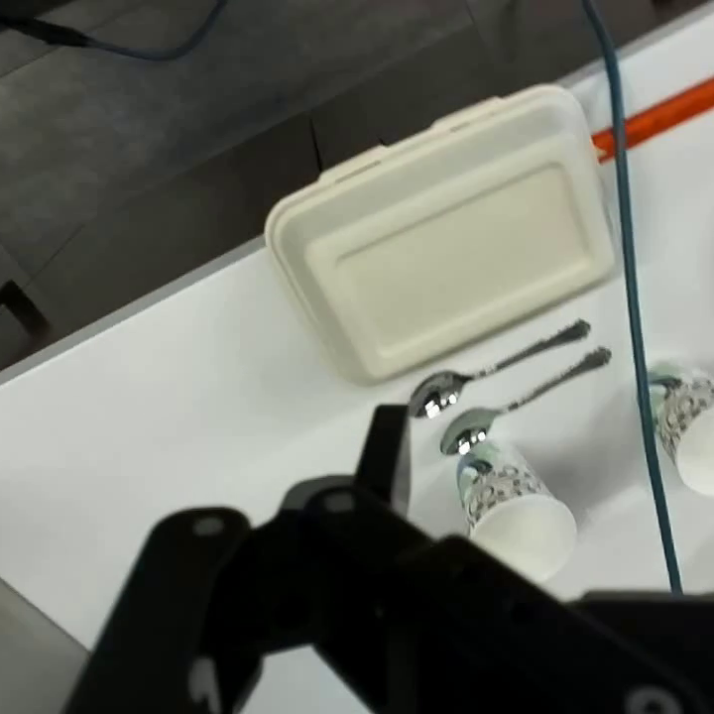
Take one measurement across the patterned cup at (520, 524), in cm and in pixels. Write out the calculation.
Real size ≈ 12.1 cm
Edges: (462, 458), (559, 568)
Size in pixels = sqrt((559 - 462)^2 + (568 - 458)^2) = 147 px
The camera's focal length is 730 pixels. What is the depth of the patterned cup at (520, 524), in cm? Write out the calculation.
Depth = focal length * real size / size in pixels = 730 * 12.1 / 147 = 60.1 cm
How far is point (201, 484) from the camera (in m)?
0.600
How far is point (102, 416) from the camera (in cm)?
55.8
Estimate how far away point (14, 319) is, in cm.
71.3
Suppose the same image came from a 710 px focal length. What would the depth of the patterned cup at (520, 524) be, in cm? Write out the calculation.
Depth = focal length * real size / size in pixels = 710 * 12.1 / 147 = 58.4 cm
